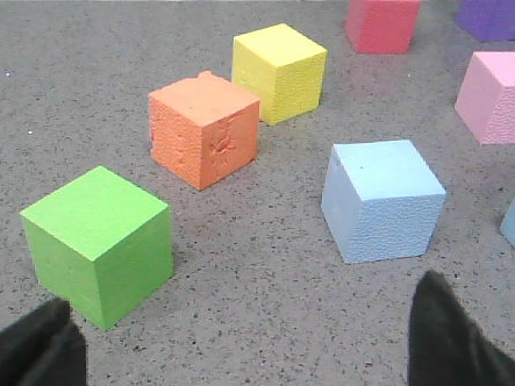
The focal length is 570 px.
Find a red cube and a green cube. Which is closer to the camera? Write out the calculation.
Red cube: pixel (384, 5), depth ~ 60.5 cm
Green cube: pixel (98, 231), depth ~ 31.8 cm
Comparison: 31.8 < 60.5
Closer: green cube
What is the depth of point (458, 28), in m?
0.709
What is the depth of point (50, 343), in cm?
9.5
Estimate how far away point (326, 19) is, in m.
0.703
